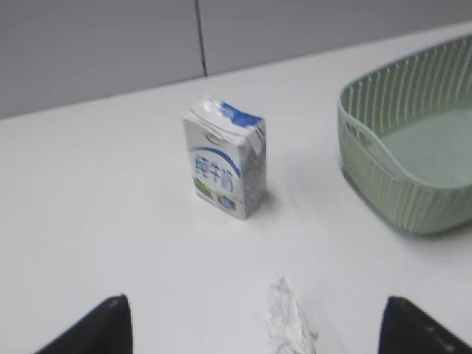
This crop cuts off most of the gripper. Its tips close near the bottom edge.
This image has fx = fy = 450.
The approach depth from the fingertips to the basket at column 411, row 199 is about 21 centimetres.
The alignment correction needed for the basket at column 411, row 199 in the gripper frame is 12 centimetres right and 4 centimetres down.
